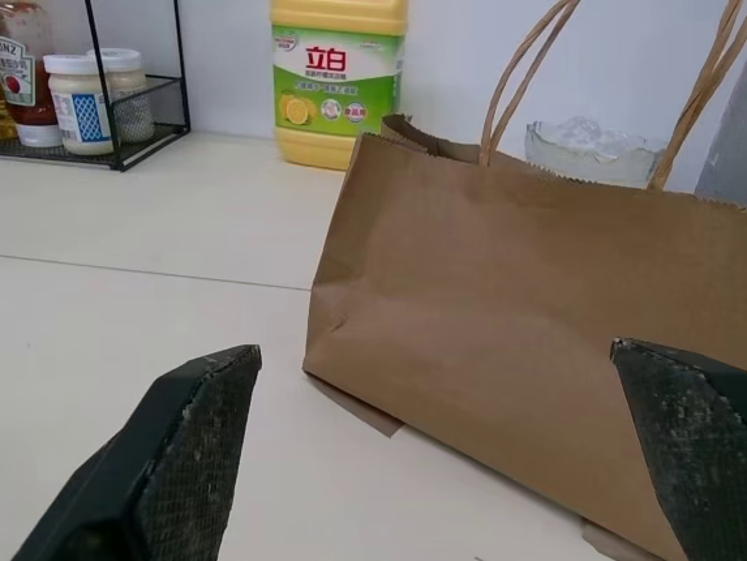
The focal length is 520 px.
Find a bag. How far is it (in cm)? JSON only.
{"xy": [483, 277], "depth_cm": 21.8}
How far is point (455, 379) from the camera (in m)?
0.227
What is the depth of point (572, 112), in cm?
66.9
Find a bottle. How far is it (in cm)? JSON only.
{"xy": [336, 51], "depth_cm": 55.1}
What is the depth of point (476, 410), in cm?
22.4
